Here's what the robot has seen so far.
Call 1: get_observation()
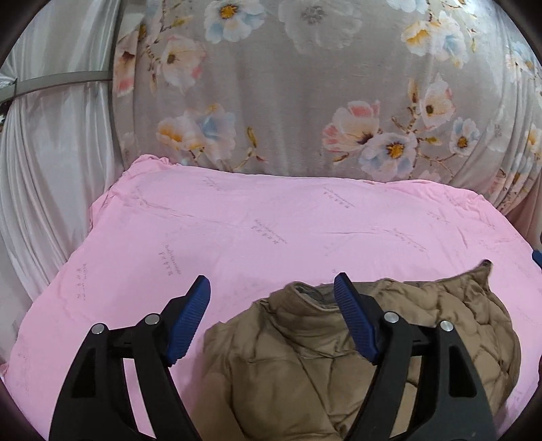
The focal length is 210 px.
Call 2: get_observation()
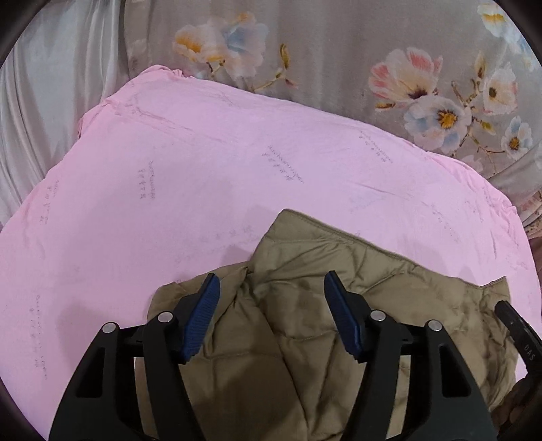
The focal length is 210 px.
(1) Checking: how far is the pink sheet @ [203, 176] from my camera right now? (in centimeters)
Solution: 29.3 cm
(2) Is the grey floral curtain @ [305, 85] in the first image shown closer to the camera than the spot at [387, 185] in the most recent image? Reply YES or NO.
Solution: NO
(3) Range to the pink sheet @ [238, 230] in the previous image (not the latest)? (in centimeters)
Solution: 46.6 cm
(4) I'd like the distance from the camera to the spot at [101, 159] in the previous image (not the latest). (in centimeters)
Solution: 44.0 cm
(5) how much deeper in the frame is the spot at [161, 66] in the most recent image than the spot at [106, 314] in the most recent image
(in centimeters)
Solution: 28.9 cm
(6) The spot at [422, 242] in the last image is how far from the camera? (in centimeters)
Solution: 27.8 cm
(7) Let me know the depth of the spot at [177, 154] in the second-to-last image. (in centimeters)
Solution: 64.5 cm
